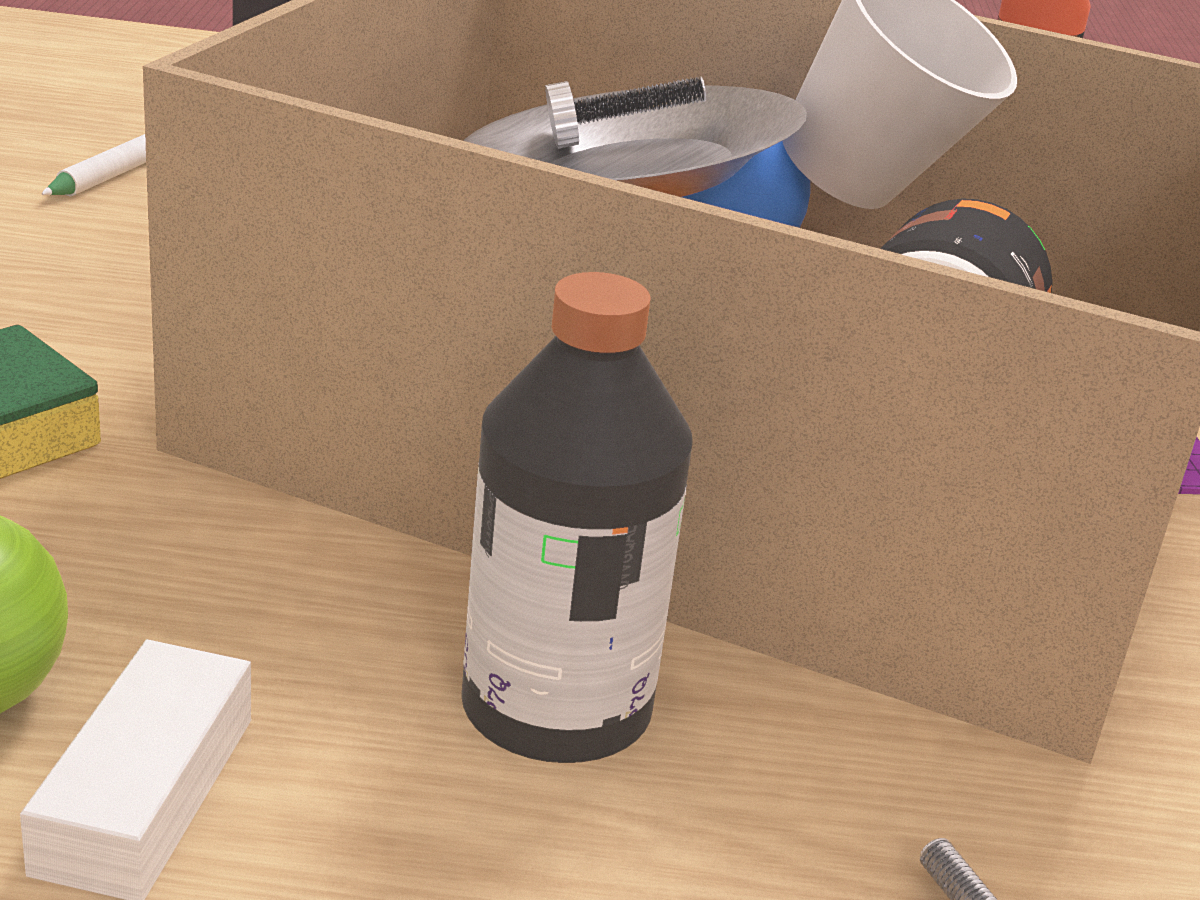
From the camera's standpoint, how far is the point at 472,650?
600 millimetres

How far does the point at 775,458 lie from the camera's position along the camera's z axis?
62.3 centimetres

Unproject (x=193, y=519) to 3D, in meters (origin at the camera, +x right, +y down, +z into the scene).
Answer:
(-0.164, 0.028, 0.703)

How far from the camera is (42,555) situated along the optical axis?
579 mm

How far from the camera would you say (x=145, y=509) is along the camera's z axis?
70.5 centimetres

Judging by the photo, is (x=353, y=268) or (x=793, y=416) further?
(x=353, y=268)

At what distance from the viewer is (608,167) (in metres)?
0.766

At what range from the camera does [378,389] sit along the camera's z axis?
26.80 inches

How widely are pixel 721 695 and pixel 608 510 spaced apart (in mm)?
124

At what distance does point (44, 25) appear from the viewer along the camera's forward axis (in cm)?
118.4

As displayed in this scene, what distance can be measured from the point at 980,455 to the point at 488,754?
197 mm

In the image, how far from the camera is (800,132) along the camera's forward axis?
30.85 inches

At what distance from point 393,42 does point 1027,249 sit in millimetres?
314

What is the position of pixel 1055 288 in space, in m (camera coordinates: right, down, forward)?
(0.225, -0.080, 0.861)

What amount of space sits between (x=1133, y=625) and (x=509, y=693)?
8.44 inches

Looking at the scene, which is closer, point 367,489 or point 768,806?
point 768,806
